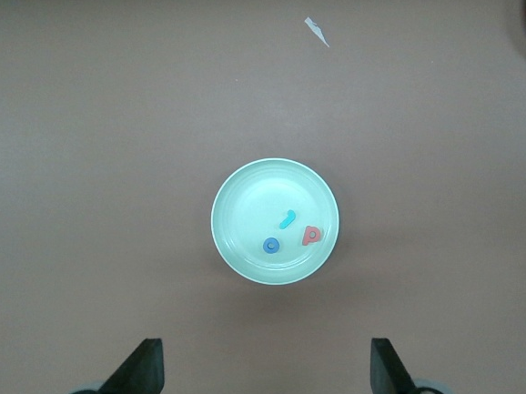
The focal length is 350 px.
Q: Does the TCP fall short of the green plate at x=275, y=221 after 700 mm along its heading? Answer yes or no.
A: no
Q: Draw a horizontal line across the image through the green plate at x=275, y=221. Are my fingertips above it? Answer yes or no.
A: no
